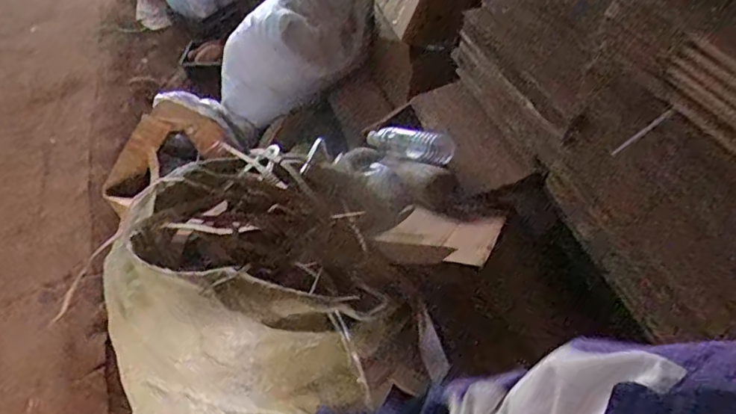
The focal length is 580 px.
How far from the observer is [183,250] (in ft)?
2.470

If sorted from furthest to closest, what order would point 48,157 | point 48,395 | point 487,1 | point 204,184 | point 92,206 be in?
point 48,157 > point 92,206 > point 48,395 > point 487,1 > point 204,184

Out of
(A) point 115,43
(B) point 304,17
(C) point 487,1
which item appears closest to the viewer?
(C) point 487,1

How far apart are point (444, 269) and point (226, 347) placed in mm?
350

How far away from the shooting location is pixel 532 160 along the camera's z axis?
111.6cm

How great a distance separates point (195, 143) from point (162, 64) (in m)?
0.731

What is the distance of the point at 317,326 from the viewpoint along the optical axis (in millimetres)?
731

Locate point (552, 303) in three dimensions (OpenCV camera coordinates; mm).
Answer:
(287, 151, 903)

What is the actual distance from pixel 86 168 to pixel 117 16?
37.33 inches

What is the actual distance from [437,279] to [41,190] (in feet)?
5.349

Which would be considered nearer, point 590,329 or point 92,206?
point 590,329

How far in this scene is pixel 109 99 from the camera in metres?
2.218

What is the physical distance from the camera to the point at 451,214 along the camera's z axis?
1134 millimetres

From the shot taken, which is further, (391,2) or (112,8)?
(112,8)

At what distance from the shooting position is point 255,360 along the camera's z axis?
723 mm

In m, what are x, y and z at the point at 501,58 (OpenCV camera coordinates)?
(0.250, -0.277, 1.082)

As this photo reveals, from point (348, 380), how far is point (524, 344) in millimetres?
309

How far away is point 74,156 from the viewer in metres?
2.038

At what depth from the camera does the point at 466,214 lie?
1.132 meters

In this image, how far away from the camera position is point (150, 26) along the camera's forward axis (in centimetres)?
267.7

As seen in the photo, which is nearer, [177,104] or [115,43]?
[177,104]

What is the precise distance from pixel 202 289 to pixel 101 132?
1.637 m

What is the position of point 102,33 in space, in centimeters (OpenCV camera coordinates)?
(-114.8, -75.1, 250.6)
